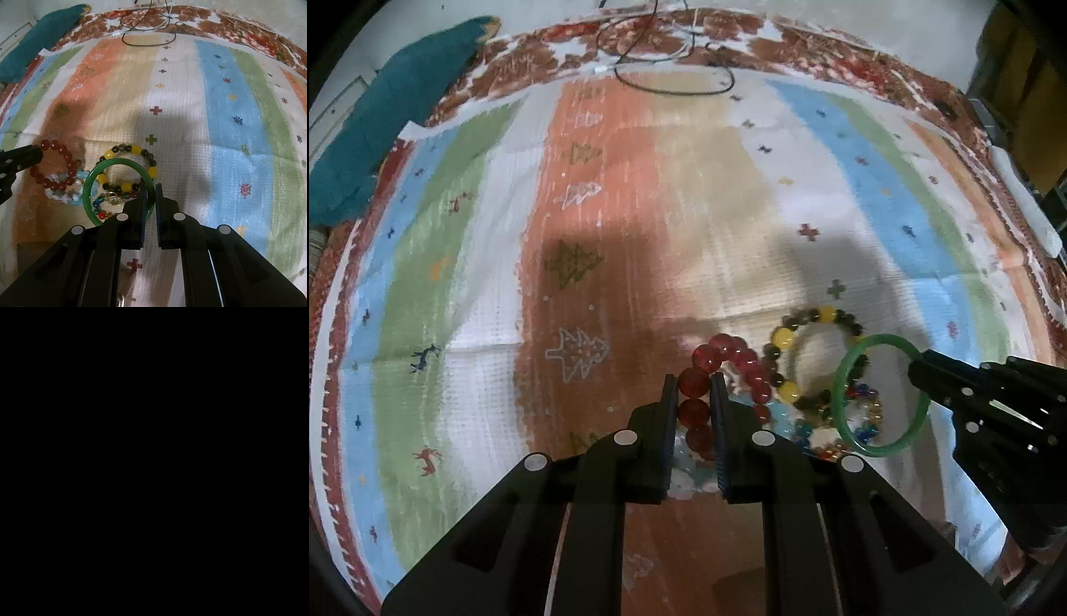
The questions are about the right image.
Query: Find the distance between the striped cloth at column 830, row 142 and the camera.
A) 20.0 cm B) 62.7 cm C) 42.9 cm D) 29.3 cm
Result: D
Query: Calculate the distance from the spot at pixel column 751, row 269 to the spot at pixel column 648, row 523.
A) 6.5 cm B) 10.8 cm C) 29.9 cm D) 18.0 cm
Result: D
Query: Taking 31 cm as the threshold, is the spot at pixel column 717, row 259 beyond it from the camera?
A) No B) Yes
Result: A
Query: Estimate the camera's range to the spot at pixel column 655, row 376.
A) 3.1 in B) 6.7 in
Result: B
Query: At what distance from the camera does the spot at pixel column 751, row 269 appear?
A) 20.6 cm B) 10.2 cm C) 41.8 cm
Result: A
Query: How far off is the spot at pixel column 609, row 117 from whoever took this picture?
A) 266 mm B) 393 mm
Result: A
